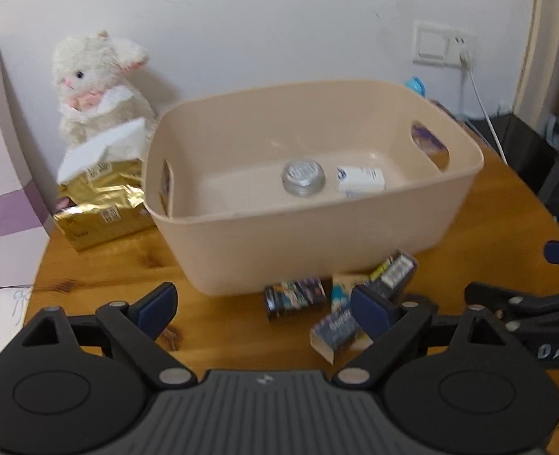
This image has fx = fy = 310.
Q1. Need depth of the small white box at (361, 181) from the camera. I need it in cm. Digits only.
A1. 37

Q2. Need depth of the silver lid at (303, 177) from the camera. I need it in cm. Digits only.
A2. 36

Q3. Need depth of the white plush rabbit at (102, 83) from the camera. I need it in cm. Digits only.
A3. 34

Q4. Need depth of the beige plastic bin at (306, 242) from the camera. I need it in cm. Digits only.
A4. 22

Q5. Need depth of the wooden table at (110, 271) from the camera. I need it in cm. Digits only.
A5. 30

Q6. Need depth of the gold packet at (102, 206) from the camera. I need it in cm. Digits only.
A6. 30

